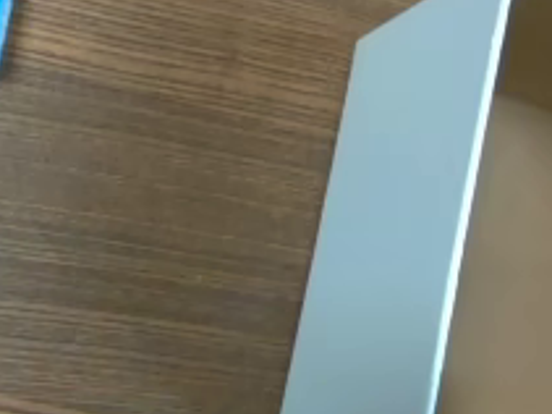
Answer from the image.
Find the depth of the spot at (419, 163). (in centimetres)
That's 26.7 cm.
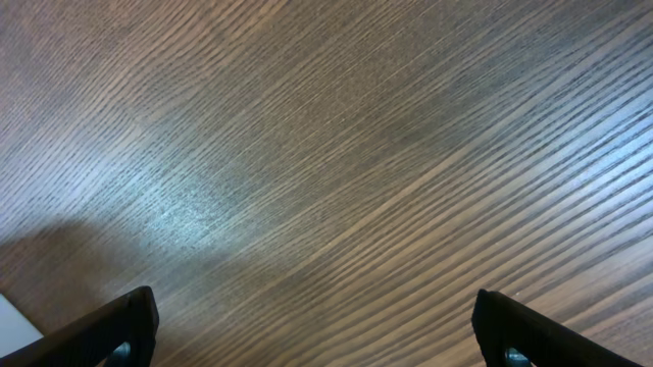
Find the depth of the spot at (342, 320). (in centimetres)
That's 22.0 cm.
